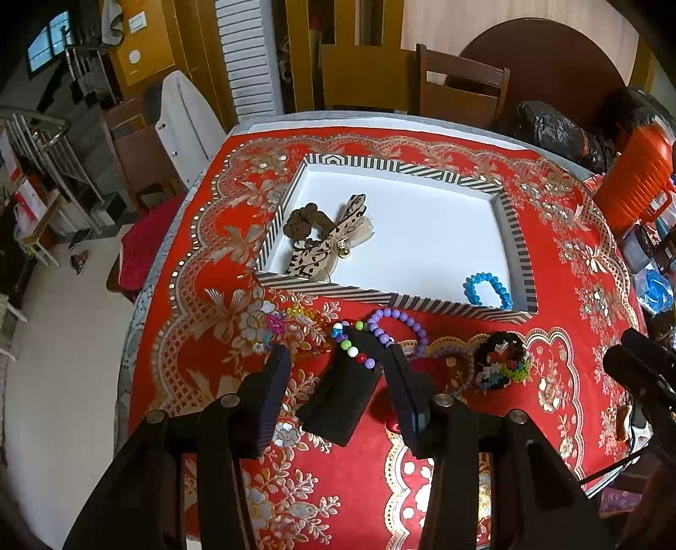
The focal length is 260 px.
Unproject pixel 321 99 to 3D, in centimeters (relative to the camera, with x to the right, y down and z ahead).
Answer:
(-7.3, -79.1, 90.8)

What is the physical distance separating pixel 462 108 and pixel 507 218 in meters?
0.74

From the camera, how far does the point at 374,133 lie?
480mm

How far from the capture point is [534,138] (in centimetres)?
59.6

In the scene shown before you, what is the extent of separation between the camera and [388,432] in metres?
0.22

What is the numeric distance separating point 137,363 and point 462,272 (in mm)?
434

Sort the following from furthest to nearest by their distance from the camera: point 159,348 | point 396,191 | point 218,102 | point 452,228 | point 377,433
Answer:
point 218,102 → point 396,191 → point 452,228 → point 159,348 → point 377,433

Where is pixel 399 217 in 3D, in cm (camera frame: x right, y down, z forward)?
(8.5, -9.3, 34.9)

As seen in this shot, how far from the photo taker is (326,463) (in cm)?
20.4

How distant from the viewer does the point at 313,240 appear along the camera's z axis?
1.030 ft

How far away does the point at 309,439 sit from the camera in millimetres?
216

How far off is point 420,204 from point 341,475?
36.3cm

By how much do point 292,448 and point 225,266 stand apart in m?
0.23

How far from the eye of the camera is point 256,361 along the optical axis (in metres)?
0.26

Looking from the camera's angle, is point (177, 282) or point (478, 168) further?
point (478, 168)

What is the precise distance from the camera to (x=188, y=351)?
25.7 centimetres

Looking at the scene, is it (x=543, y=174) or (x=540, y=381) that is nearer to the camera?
(x=540, y=381)

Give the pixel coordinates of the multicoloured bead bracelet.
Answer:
[352,349]
